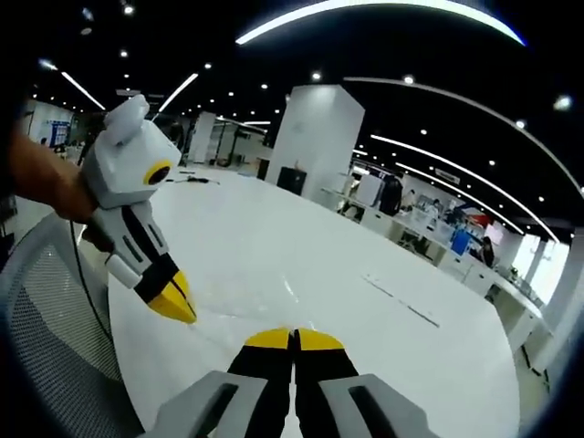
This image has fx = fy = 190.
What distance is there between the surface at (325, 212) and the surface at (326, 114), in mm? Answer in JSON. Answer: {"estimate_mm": 1937}
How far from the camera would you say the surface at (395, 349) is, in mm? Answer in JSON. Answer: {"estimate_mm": 281}
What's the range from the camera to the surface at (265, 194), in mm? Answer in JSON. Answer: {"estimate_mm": 1144}
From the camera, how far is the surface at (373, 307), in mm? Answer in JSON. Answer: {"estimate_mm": 398}
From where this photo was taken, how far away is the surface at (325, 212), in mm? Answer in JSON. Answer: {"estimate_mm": 1189}
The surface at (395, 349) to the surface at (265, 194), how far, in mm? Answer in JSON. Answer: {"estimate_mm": 1039}
